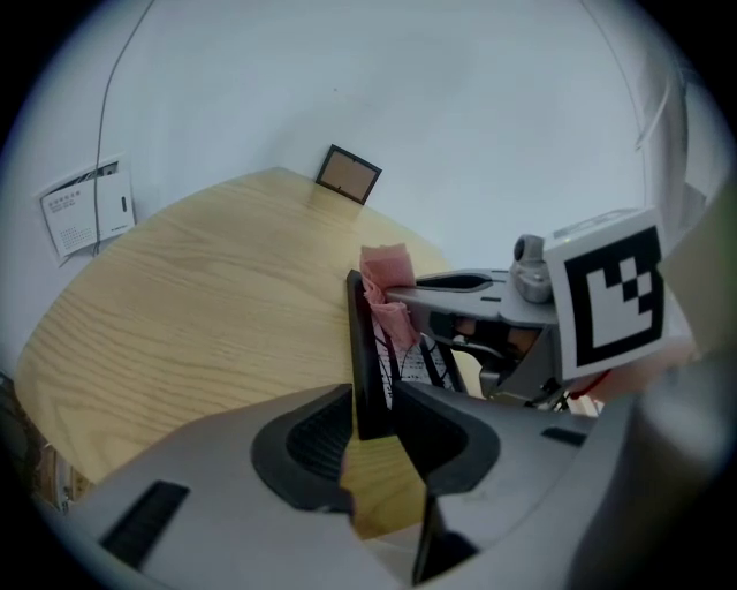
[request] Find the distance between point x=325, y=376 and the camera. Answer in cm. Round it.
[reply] About 11 cm.
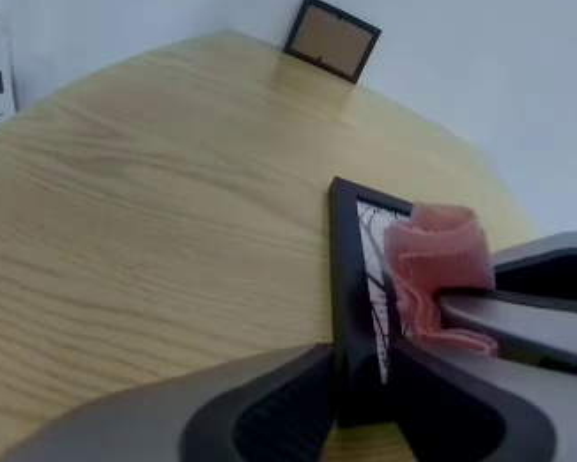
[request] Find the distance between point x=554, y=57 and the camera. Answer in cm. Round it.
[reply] About 30 cm.
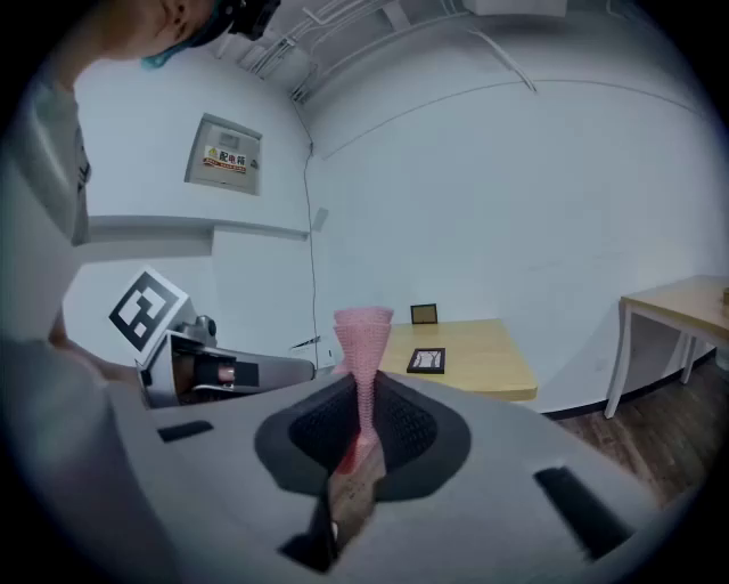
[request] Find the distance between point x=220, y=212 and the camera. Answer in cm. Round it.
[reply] About 72 cm.
